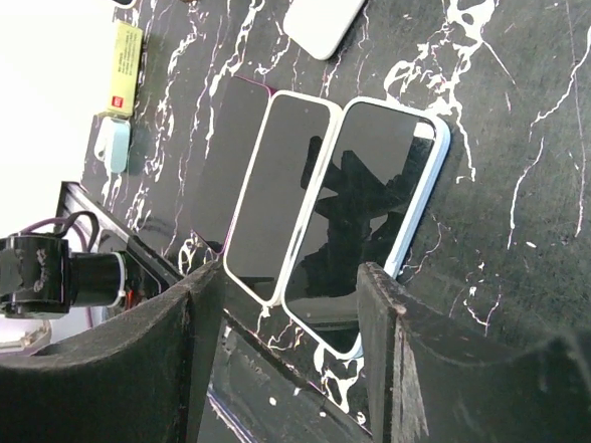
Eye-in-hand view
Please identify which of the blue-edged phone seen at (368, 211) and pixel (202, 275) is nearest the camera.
pixel (202, 275)
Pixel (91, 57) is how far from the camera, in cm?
72.1 centimetres
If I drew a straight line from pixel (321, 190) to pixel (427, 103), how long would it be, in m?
0.085 metres
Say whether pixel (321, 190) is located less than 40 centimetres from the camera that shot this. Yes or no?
yes
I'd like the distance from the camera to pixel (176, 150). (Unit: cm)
46.8 centimetres
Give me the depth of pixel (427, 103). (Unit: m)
0.245 metres
